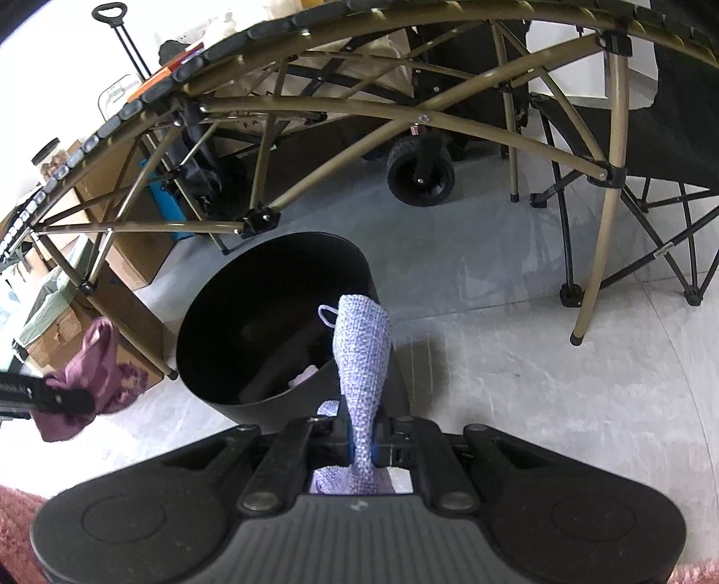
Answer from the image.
Compute the depth of the surface at (x=601, y=228) in camera coordinates. Report lengths in cm. Number only. 30.9
Say whether the surface at (x=432, y=183) is located less than 60 cm from the camera that shot this. no
In this picture, how far from the camera is the surface at (x=450, y=216)? Report lengths in cm. Number only. 75.9
